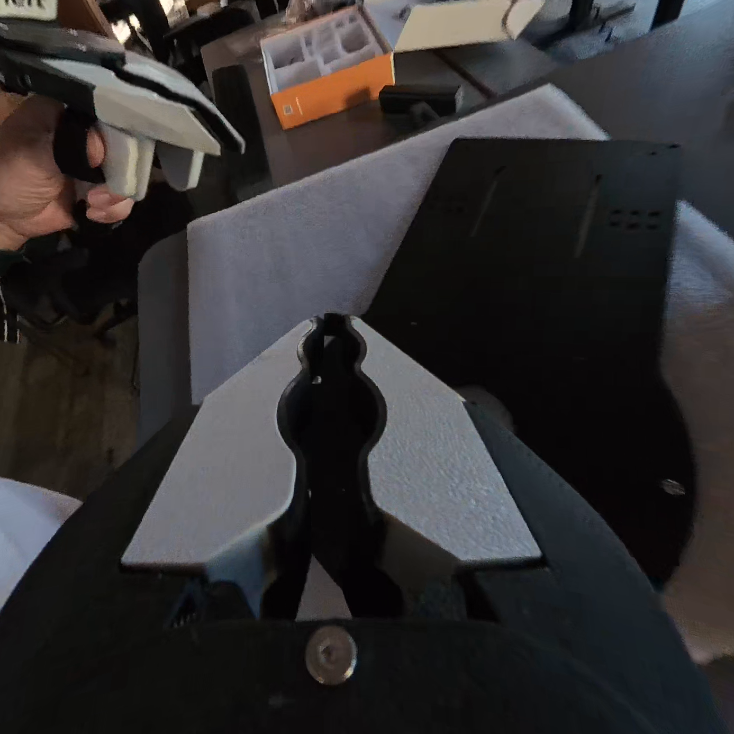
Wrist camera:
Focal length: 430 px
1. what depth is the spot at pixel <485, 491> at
Maybe 7.7 centimetres.
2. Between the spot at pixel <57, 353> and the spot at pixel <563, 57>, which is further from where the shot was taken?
The spot at pixel <563, 57> is the more distant one.
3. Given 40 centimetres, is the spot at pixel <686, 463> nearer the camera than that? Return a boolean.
True
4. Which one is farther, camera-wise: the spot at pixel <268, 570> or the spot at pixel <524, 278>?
The spot at pixel <524, 278> is farther.
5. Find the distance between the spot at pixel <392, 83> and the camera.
99.8 centimetres.
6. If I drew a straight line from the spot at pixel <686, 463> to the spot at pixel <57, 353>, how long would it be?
Somewhere around 182.8 centimetres.
